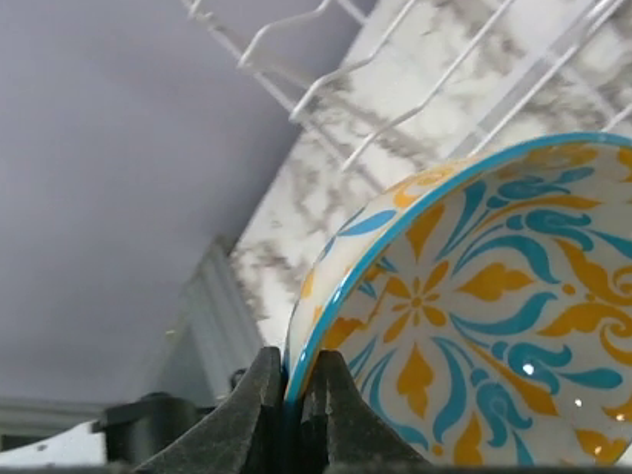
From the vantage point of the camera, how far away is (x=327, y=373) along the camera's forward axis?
0.119 m

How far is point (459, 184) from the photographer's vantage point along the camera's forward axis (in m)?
0.118

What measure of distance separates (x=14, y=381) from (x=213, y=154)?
0.364m

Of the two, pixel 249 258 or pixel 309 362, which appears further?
pixel 249 258

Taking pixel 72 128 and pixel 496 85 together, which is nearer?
pixel 496 85

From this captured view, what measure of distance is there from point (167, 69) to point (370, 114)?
0.195 metres

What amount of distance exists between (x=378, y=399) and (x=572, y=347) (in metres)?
0.062

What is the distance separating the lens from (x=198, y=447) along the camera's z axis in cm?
8.4

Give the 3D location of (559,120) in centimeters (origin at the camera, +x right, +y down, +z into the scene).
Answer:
(14.8, -7.0, 36.9)

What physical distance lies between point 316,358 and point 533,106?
0.322 m

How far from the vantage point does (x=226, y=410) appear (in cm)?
9.9

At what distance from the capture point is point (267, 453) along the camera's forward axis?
81 millimetres

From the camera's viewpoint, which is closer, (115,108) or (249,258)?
(115,108)

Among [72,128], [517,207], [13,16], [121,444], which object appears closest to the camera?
[517,207]

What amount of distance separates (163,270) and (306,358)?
0.610m

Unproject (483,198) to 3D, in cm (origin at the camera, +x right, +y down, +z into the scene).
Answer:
(4.4, -1.0, 15.9)

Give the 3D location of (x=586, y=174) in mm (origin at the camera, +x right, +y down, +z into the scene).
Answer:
(67, -16, 150)

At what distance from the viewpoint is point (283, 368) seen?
12.4 cm

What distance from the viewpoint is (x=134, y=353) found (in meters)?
0.750

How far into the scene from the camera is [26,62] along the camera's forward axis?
1.725ft

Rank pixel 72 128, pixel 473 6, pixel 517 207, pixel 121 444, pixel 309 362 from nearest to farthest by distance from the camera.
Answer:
pixel 309 362 < pixel 517 207 < pixel 121 444 < pixel 473 6 < pixel 72 128

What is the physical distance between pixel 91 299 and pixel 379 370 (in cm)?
58.3

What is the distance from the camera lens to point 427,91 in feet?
1.554
